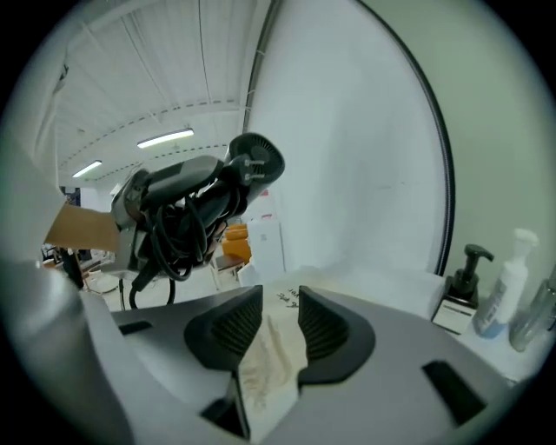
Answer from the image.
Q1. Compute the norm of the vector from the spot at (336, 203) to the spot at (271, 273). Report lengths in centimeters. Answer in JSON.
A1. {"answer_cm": 102.4}

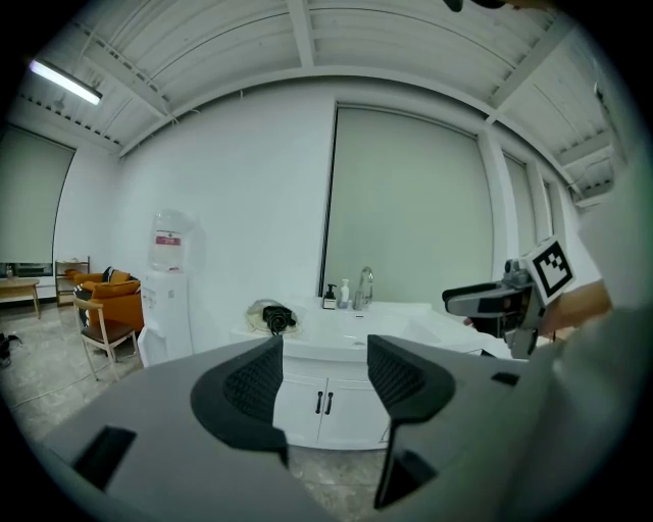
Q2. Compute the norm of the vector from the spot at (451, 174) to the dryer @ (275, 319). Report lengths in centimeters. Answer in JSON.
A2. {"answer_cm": 170.9}

